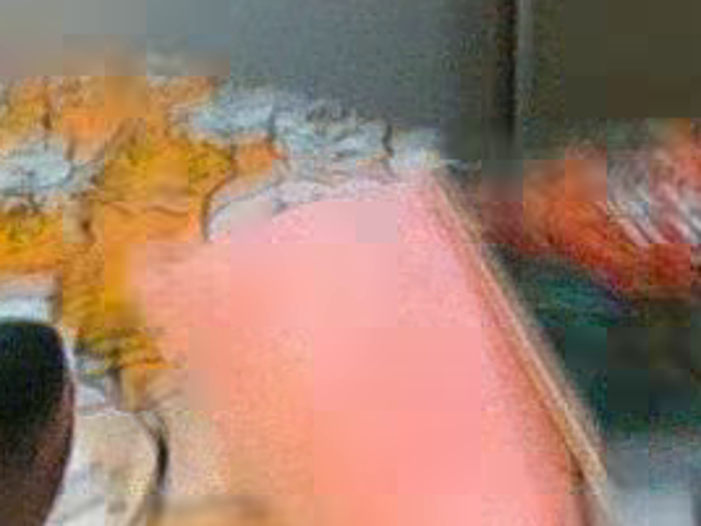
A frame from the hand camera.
**Looking at this photo, what's the depth of pixel (257, 98)?**
The estimated depth of pixel (257, 98) from the camera is 933 mm.

**Camera distance of pixel (289, 176)?**
Judging by eye, pixel (289, 176) is 754 mm from the camera.

**How do pixel (587, 454) and pixel (105, 79) compare, which is closer to the camera?**
Depth-wise, of pixel (587, 454) and pixel (105, 79), the nearer is pixel (587, 454).

